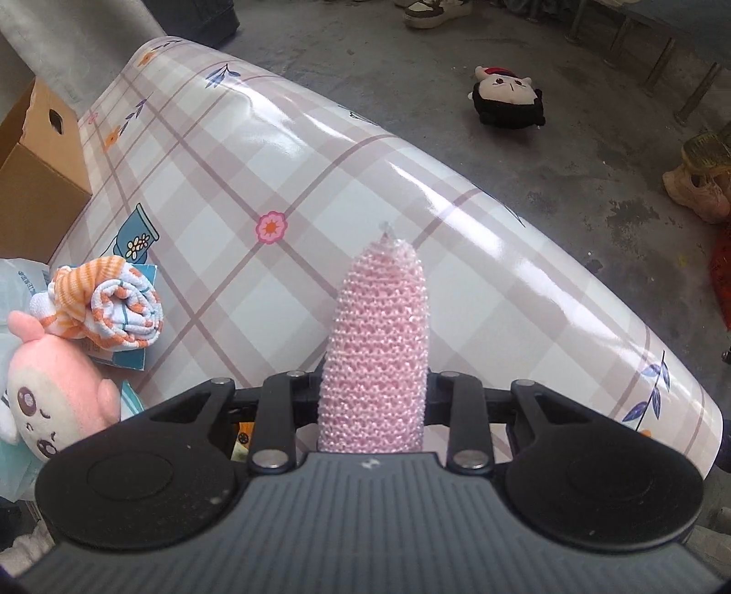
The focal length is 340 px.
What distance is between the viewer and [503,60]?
0.760 m

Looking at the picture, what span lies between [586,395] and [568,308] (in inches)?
2.11

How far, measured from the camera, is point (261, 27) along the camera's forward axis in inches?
37.17

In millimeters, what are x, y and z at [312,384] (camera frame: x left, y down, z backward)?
(18, 32, -102)

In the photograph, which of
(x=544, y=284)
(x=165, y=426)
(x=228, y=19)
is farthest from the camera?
(x=228, y=19)

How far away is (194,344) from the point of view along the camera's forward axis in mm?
210

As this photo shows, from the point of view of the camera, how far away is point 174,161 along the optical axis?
0.256m

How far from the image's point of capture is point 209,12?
2.664ft

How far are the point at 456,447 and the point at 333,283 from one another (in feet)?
0.496

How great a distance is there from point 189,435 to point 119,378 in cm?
22.6

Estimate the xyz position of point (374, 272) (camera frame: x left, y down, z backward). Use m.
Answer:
(-0.001, -0.002, -0.100)

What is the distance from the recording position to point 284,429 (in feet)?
0.224

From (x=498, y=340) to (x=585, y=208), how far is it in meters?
0.633

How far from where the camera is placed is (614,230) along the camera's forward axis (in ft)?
2.004

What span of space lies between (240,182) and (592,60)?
1118 mm

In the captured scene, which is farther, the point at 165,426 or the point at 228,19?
the point at 228,19

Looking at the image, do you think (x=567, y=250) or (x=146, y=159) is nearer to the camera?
(x=146, y=159)

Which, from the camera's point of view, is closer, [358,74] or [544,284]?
[544,284]

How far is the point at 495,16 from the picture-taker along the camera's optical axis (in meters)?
0.814

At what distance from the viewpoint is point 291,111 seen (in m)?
0.250

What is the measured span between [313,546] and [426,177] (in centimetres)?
21.6

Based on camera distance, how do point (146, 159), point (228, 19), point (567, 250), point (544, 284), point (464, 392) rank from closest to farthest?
1. point (464, 392)
2. point (544, 284)
3. point (146, 159)
4. point (567, 250)
5. point (228, 19)

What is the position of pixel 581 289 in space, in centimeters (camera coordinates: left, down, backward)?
(-13.3, 0.6, -18.6)
